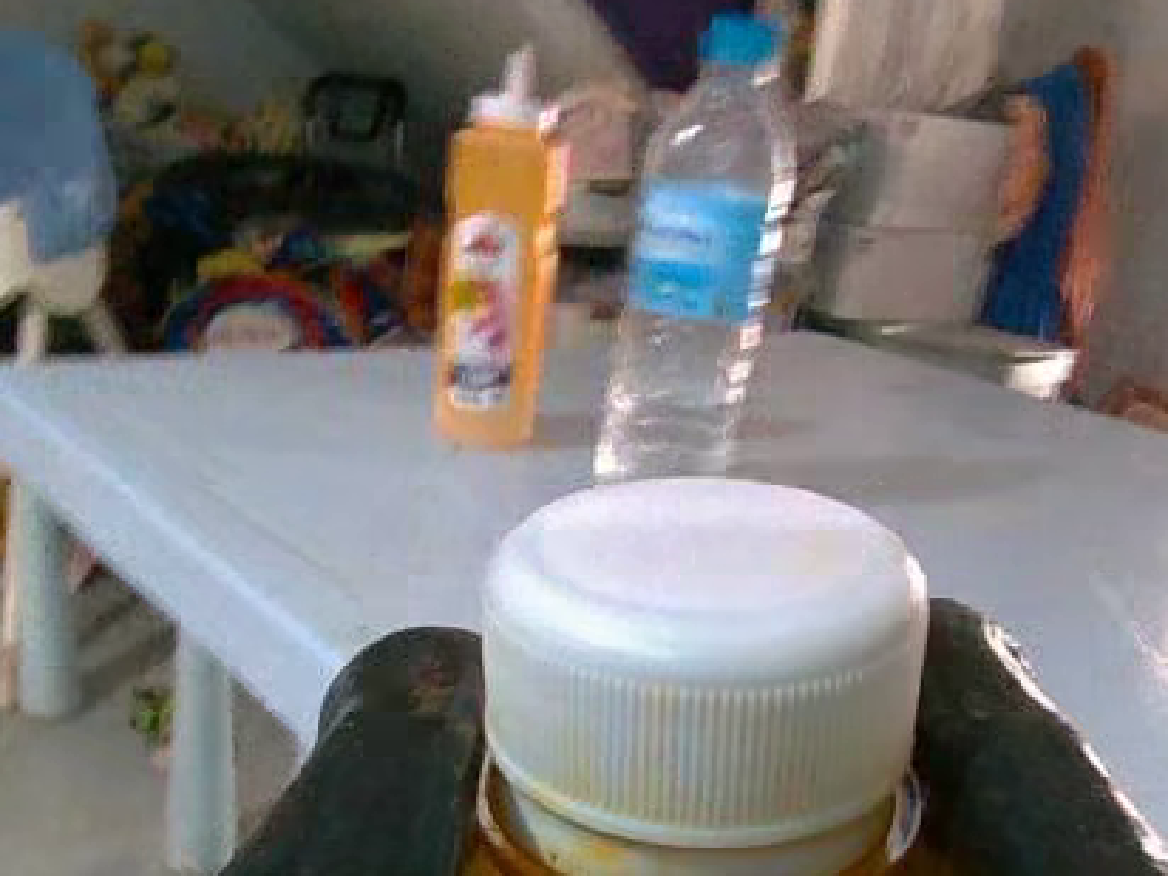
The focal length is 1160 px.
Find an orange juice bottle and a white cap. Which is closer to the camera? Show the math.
Orange juice bottle: at (506, 180), depth ≈ 54.5 cm
White cap: at (707, 642), depth ≈ 6.1 cm
Depths: 6.1 < 54.5
Closer: white cap
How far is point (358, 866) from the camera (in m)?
0.064
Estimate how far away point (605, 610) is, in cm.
6.4
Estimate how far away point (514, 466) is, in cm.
58.9
